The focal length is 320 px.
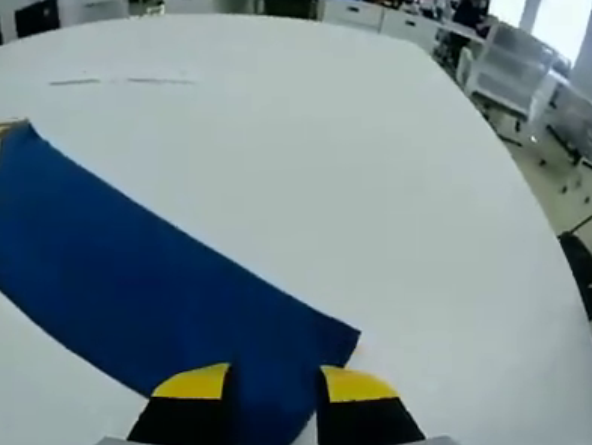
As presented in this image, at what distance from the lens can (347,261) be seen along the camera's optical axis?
0.203 meters

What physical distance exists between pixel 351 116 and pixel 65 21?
9.784 feet

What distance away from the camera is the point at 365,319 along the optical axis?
174 millimetres

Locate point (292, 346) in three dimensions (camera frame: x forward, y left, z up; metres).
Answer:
(0.154, 0.001, -0.063)

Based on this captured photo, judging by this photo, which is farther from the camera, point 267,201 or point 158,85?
point 158,85

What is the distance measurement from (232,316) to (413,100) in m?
0.412

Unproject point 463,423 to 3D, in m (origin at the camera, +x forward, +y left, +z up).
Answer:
(0.131, -0.093, -0.107)

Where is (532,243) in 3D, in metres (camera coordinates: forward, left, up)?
(0.239, -0.223, -0.018)

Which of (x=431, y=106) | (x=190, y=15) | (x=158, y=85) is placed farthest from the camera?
(x=190, y=15)

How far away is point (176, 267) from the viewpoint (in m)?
0.180

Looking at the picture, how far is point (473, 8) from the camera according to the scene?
95.71 inches

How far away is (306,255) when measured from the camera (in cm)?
20.3

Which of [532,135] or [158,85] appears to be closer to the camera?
[158,85]

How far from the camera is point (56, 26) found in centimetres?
175.2

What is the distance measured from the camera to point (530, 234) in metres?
0.249

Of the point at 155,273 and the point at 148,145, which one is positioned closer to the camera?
the point at 155,273

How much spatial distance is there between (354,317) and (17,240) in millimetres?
245

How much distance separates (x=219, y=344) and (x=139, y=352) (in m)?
0.043

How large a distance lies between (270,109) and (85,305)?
27.8 cm

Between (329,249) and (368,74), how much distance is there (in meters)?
0.398

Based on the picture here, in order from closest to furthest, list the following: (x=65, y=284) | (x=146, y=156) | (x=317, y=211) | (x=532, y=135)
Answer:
(x=65, y=284), (x=317, y=211), (x=146, y=156), (x=532, y=135)

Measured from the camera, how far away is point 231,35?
0.600 metres

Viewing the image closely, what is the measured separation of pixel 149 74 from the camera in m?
0.407
